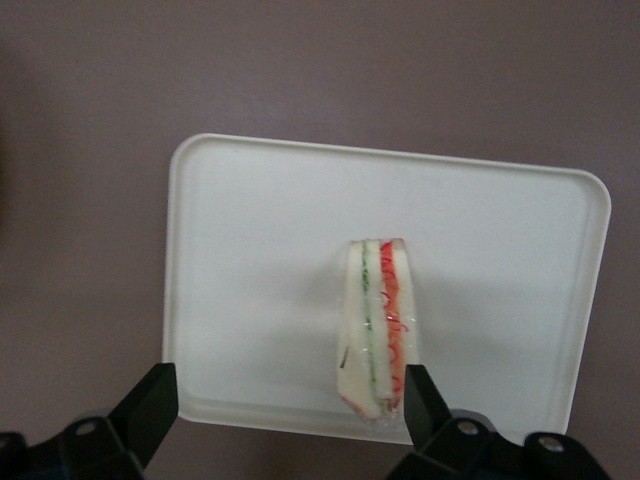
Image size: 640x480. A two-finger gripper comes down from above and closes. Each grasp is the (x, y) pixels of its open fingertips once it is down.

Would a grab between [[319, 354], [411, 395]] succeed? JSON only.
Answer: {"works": true}

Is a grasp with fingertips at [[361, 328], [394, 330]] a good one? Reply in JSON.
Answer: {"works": false, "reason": "too_narrow"}

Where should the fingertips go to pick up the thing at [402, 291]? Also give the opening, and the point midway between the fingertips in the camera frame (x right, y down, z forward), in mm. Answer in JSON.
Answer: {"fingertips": [[327, 325], [428, 331]], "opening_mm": 86, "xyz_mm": [47, 72, 334]}

